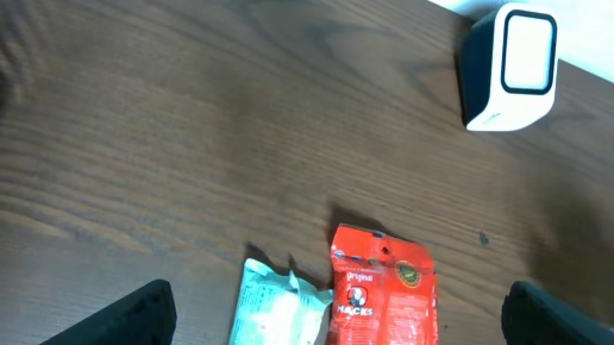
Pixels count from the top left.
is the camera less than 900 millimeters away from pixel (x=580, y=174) yes
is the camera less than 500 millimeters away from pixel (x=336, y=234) yes
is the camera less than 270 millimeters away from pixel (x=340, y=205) no
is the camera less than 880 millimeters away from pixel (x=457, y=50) yes
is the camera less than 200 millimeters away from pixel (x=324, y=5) no
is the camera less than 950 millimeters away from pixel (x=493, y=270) yes
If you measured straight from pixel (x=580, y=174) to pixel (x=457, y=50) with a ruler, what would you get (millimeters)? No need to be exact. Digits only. 229
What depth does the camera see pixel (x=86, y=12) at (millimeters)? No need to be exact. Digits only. 355
